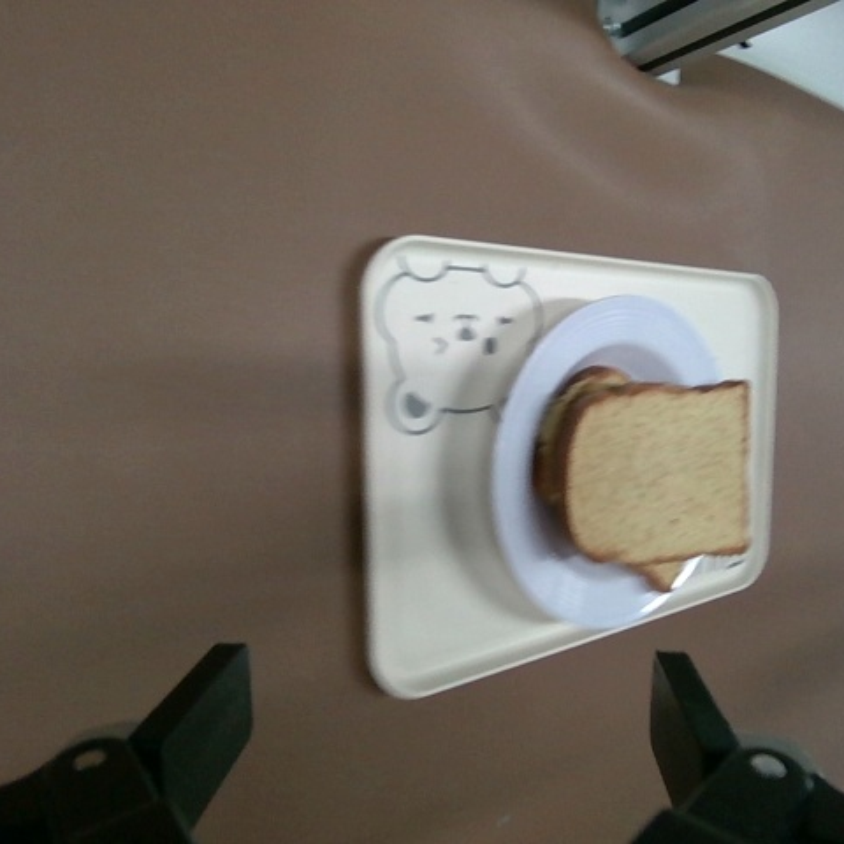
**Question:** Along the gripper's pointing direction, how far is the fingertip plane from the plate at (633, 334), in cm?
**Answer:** It's 32 centimeters.

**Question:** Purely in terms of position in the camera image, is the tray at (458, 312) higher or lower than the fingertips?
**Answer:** In the camera image, the tray at (458, 312) appears higher than the fingertips.

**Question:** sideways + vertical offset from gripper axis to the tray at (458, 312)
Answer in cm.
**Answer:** To center the tray at (458, 312) on the tool axis, the gripper moves 1 centimeter left and 11 centimeters up.

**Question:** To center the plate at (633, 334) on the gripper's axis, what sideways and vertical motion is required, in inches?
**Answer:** The sideways and vertical offset from the gripper's axis to the plate at (633, 334) is 4 inches right and 4 inches up.

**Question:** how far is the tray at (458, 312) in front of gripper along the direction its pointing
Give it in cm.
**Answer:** Approx. 26 centimeters.

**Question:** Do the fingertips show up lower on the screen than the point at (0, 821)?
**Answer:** No.

